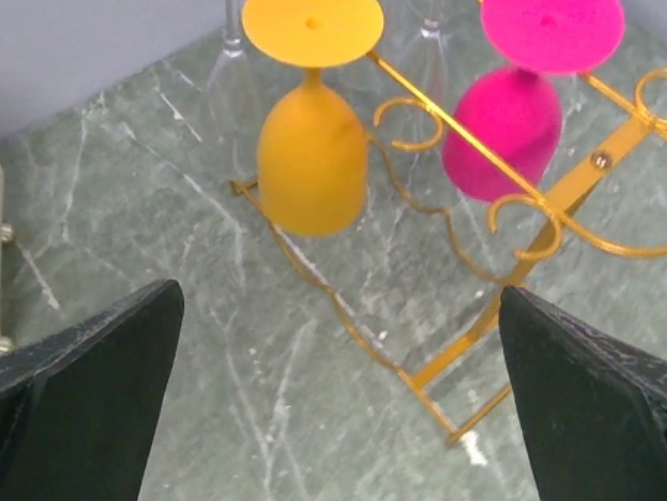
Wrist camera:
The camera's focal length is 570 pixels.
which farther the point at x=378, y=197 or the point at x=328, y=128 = point at x=378, y=197
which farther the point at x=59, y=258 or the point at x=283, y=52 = point at x=59, y=258
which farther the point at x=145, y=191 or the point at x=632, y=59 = point at x=632, y=59
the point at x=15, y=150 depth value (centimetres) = 65.3
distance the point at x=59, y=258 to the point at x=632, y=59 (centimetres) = 75.4
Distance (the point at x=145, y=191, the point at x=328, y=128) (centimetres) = 34.8
